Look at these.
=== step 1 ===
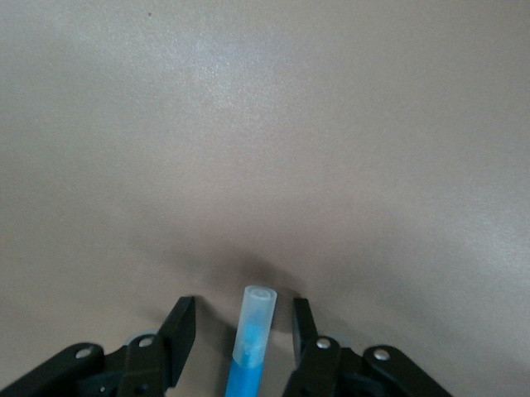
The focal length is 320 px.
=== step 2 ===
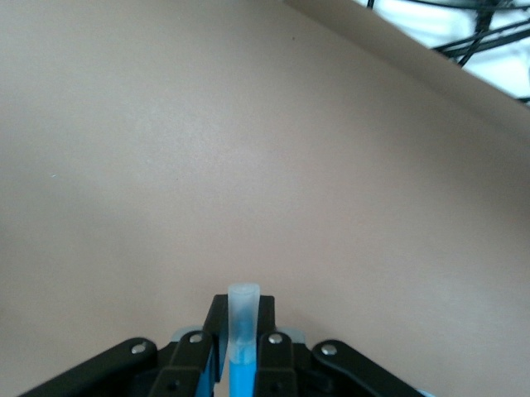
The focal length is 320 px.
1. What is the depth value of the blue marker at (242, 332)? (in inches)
The depth is 5.9in.
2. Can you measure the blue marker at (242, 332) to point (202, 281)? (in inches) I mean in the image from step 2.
Best guess: 7.5in.
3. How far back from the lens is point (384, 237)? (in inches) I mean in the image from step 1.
I'd estimate 6.0in.
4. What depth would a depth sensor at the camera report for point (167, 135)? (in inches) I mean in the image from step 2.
Approximately 13.7in.
